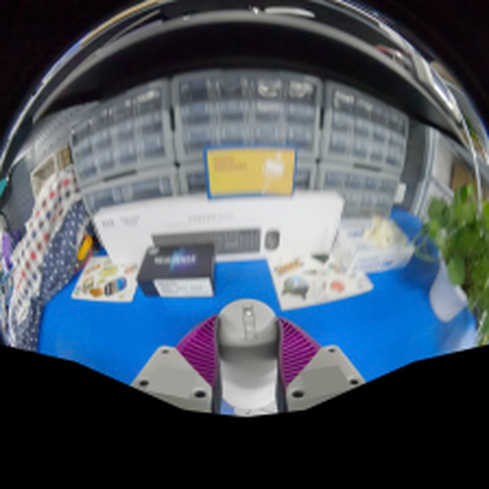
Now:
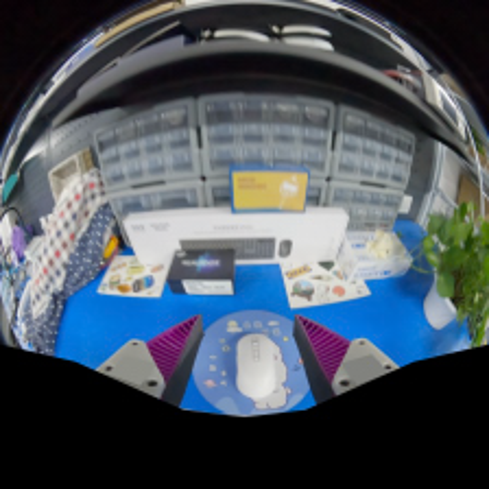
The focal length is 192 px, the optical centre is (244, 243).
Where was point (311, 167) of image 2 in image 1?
[297, 146]
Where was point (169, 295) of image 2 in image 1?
[141, 299]
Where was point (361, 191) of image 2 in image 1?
[354, 174]
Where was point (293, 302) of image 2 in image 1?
[285, 302]
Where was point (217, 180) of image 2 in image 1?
[192, 165]
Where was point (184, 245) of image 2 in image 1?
[157, 241]
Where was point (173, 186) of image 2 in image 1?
[145, 175]
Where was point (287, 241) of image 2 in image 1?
[274, 231]
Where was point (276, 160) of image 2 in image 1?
[258, 140]
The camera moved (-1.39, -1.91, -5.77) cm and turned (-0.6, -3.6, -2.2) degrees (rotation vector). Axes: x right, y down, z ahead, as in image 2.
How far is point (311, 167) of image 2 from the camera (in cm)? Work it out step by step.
Same point in image 1: (297, 146)
Lens distortion: too large to triangulate
Depth ≈ 37.9 cm
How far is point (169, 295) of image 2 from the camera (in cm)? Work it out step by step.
Same point in image 1: (141, 299)
Lens distortion: too large to triangulate
Depth ≈ 39.5 cm
